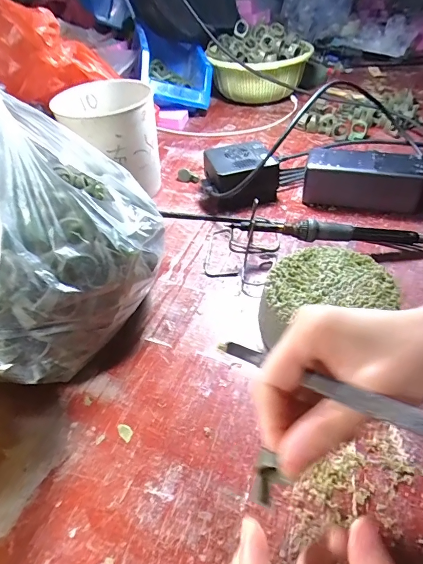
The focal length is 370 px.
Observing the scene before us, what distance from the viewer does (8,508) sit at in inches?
9.16

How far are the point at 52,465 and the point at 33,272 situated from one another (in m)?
0.131

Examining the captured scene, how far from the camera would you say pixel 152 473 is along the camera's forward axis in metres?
0.243

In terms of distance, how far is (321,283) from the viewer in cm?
29.6

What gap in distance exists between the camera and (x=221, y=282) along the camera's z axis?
0.370 m

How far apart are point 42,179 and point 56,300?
0.263 ft

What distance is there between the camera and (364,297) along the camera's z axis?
0.282 m

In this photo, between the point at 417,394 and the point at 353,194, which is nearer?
the point at 417,394

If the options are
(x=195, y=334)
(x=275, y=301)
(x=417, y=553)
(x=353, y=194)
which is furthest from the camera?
(x=353, y=194)

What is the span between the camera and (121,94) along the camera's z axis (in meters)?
0.475

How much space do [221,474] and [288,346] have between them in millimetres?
111

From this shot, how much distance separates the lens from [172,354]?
0.311m

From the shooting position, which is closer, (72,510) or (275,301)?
(72,510)

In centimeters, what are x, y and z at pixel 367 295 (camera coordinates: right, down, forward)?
(11.8, 1.0, 28.3)

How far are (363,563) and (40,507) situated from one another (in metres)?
0.190

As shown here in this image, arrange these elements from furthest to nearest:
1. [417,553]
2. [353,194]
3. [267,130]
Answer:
[267,130] → [353,194] → [417,553]

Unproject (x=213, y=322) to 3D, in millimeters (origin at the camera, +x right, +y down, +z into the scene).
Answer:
(2, 36, 333)

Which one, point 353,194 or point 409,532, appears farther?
point 353,194

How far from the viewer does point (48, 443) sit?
262 millimetres

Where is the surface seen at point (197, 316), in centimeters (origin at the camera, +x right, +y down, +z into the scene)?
(-1.2, 3.1, 33.9)

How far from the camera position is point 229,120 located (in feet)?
2.193

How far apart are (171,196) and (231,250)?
0.142 meters

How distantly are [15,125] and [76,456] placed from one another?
0.222m
